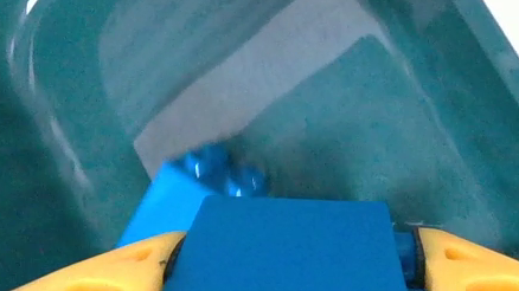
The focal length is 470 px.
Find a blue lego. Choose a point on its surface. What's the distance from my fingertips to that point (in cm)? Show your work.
Where the fingertips would meet: at (298, 258), depth ≈ 9.3 cm
Blue lego: at (283, 279), depth ≈ 6.9 cm
Forward = object depth − fingertip depth = 6.9 − 9.3 = -2.4 cm
Right of the fingertips ≈ -0.2 cm
Down from the fingertips ≈ -0.6 cm
Total distance = √(forward² + right² + down²) = √((-2.4)² + (-0.2)² + (-0.6)²) = 2.5 cm
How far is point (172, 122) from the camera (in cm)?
17.8
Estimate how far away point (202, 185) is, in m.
0.144
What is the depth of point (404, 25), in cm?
15.3
